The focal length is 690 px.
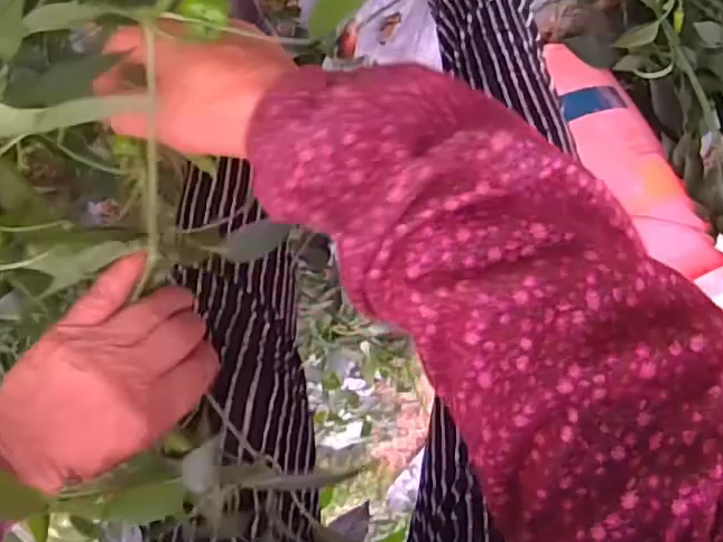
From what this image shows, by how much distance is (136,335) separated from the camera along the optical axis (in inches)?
12.51

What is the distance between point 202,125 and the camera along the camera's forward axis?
307 mm

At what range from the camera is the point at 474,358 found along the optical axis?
0.25m

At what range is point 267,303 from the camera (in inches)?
19.77

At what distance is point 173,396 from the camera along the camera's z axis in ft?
1.05

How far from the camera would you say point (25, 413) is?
299 mm

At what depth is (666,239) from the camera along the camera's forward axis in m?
0.63

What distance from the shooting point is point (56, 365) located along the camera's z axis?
30.0cm
